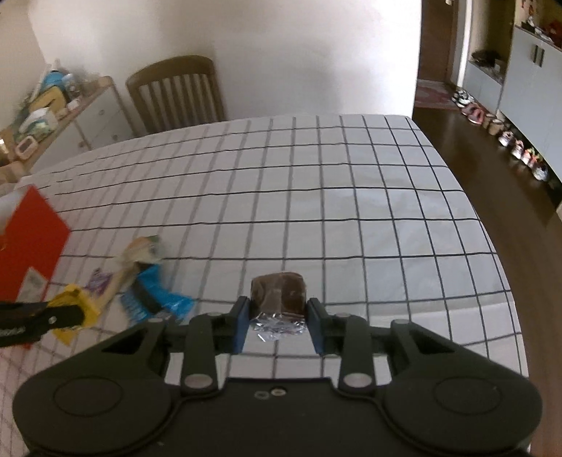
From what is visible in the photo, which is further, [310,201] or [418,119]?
[418,119]

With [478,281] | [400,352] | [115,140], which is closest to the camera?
[400,352]

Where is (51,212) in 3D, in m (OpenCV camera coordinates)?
(-0.325, -0.028, 0.281)

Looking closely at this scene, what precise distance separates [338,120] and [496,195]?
140.1 cm

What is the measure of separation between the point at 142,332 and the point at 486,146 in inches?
85.24

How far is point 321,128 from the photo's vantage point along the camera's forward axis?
14.94 inches

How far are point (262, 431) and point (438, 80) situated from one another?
2993mm

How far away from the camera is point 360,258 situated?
239 mm

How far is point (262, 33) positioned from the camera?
2.538ft

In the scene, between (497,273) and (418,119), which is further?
(418,119)

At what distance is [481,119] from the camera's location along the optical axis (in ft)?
5.243

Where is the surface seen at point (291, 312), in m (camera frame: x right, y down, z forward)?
(0.005, 0.040, 0.124)

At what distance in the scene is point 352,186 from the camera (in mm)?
298

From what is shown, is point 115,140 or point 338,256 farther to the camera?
point 115,140

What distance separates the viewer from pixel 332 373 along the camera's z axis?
179mm

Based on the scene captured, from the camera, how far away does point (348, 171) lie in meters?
0.314

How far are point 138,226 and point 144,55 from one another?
0.920 meters

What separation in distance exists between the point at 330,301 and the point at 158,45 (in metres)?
1.076

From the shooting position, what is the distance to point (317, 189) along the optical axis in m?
0.300

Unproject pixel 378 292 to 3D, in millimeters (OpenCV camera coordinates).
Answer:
(83, 54, 216)

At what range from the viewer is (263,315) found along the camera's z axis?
0.404 feet

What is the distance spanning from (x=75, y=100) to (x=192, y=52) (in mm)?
493

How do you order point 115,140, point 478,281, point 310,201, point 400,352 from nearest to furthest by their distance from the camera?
point 400,352, point 478,281, point 310,201, point 115,140
